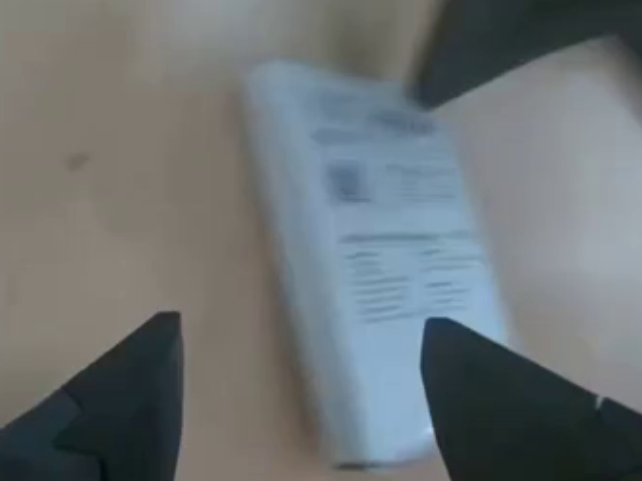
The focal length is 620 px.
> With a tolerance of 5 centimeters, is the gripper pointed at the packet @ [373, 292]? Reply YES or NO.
YES.
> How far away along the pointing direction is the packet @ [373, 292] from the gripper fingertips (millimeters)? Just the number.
65
